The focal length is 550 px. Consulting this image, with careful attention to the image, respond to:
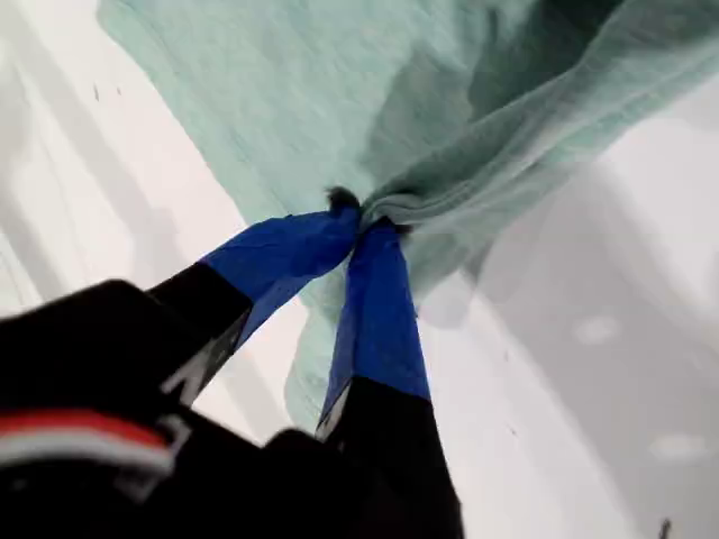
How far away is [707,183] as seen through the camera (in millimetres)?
152

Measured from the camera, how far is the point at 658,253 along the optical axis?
6.50 inches

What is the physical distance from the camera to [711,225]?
0.506 ft

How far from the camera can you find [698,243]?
158mm
